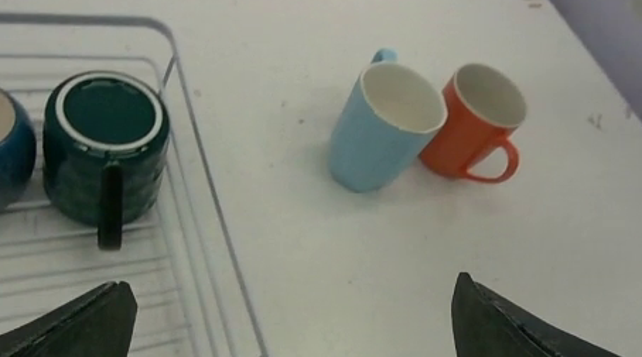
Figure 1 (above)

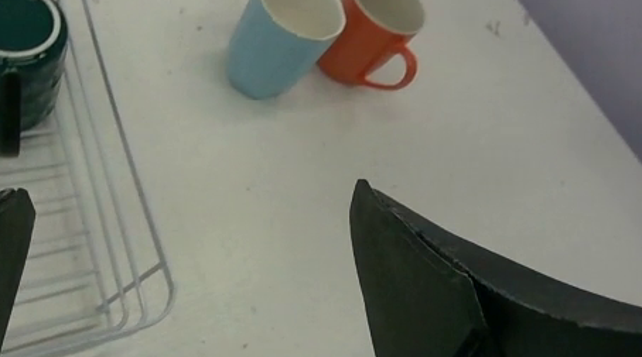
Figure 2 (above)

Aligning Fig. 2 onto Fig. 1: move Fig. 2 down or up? down
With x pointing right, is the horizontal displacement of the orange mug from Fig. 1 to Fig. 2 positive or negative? negative
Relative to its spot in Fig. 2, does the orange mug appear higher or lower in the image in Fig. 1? lower
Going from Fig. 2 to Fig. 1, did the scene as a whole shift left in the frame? no
